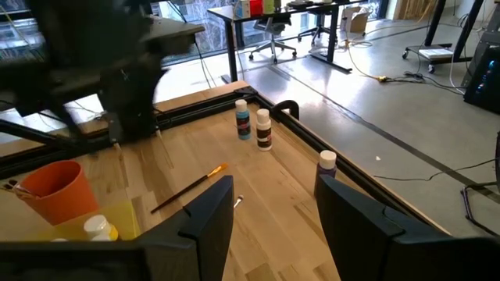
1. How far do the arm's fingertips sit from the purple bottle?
Approximately 33.8 centimeters.
